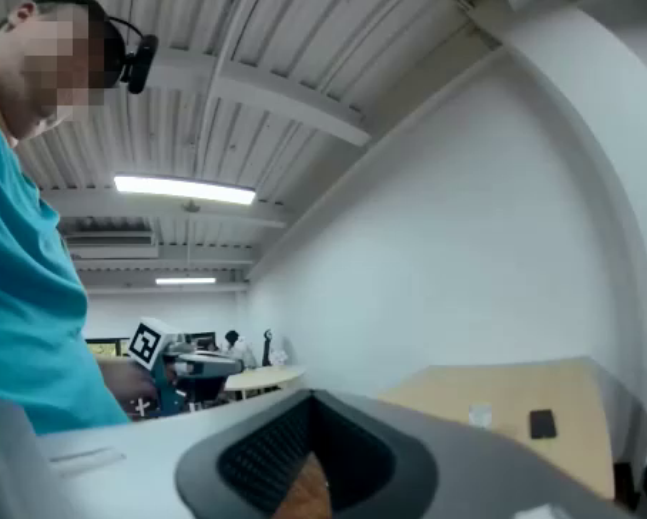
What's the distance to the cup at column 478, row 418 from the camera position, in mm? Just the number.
449

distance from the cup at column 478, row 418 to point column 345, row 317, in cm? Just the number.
172

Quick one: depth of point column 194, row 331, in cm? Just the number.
458

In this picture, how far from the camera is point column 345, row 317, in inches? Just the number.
84

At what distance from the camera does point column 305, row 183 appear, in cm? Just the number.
268

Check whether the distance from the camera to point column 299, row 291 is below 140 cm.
no

